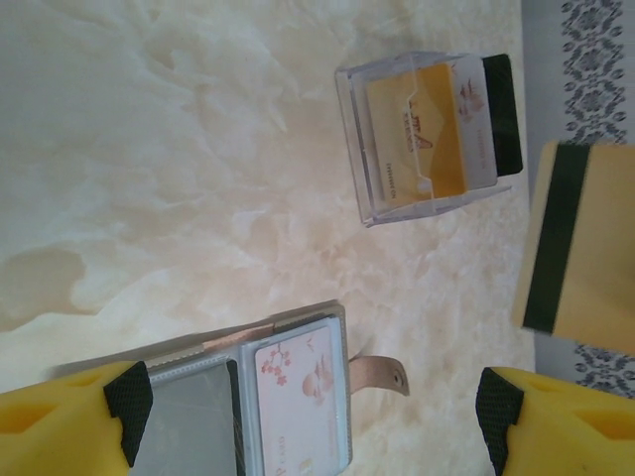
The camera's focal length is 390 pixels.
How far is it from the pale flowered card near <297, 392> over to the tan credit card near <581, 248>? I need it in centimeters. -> I get 15.3cm.
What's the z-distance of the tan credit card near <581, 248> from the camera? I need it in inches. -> Its depth is about 6.5in.
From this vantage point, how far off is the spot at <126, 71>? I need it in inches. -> About 6.3in from the camera.
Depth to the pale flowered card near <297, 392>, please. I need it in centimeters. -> About 21.0cm.
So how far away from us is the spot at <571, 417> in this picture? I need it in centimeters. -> That's 6.6cm.
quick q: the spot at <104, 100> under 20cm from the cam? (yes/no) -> yes
